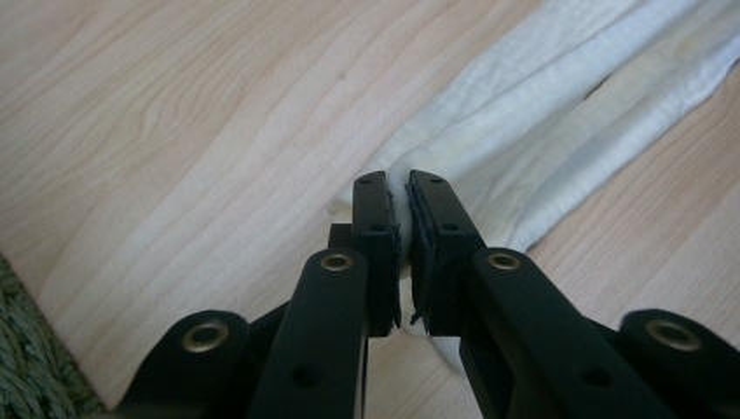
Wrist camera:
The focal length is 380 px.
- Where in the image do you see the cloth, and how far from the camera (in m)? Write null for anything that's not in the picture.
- (x=543, y=114), 0.158 metres
